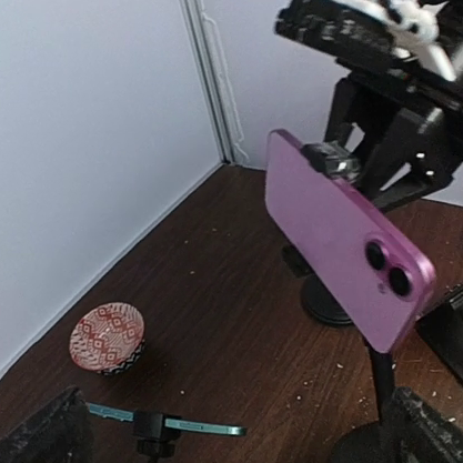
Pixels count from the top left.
To come at the purple phone from its side facing away from the gripper, should you approach it from its right or left, in the camera's view?
Answer: right
Suppose I mirror this picture across its horizontal axis. Would the purple phone then appear on the left or right?
Answer: right
Where would you grab the stand @ [453, 331], its left or right side, to pull it out toward the nearest side edge of the image?
Answer: right
